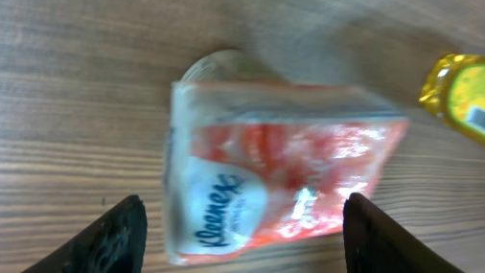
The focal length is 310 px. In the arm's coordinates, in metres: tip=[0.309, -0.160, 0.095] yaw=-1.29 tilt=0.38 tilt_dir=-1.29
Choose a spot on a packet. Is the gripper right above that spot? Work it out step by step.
Packet: pixel (279, 147)
Spot straight below the gripper: (243, 211)
Gap right in the image ≈ 0.010 m
Gap up in the image ≈ 0.022 m
Image right, in the arm's axes = (cos(yaw), sin(yaw)) = (cos(-1.29), sin(-1.29)) = (0.277, -0.961)
Image up, in the arm's axes = (-sin(yaw), cos(yaw)) = (0.961, 0.277)
Move = gap right * image right + gap up * image up = 0.010 * (0.277, -0.961) + 0.022 * (0.961, 0.277) = (0.024, -0.004) m
Target = tip + move = (0.309, -0.160) + (0.024, -0.004) = (0.333, -0.164) m
Distance to move = sqrt(0.024^2 + (-0.004)^2) = 0.024 m
Lined up (within 0.02 m)? 0.024 >= 0.02, so no
